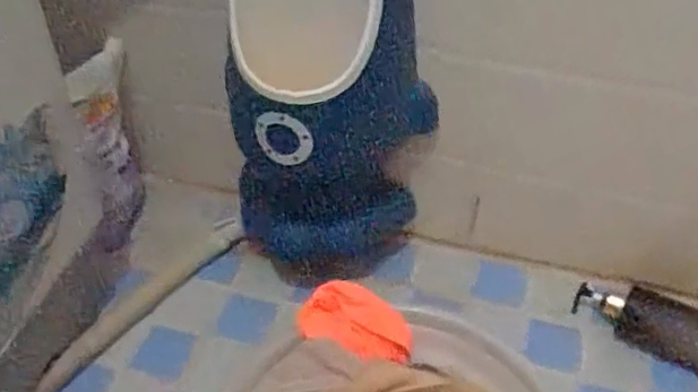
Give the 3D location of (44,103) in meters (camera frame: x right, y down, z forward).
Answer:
(-0.294, -0.090, 0.707)

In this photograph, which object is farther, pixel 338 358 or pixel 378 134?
pixel 378 134

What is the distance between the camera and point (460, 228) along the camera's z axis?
100.1cm

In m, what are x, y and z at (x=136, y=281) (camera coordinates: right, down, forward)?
(-0.302, 0.122, 1.035)

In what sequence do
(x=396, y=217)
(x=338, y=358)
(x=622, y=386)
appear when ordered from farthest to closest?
(x=396, y=217) → (x=622, y=386) → (x=338, y=358)

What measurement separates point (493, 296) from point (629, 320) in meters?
0.20

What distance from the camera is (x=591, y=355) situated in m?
0.91

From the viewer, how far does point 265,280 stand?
3.341ft

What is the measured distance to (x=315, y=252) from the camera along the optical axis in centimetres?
103.7

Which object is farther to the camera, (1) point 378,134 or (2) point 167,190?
(2) point 167,190

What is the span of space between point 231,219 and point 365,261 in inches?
7.88

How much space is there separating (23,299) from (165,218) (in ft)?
1.07

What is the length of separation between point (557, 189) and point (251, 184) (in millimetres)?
404

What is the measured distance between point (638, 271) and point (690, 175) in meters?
0.15

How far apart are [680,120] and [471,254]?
0.33 metres

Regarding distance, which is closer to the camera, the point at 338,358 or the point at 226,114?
the point at 338,358

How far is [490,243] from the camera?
1005 millimetres

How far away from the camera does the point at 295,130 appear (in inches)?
30.81

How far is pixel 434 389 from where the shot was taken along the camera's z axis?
0.64 metres

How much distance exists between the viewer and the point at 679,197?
2.955 ft

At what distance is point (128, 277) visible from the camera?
1023 millimetres

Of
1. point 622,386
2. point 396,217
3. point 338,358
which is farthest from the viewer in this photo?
point 396,217

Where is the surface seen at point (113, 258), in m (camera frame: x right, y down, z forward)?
(-0.321, 0.085, 0.994)
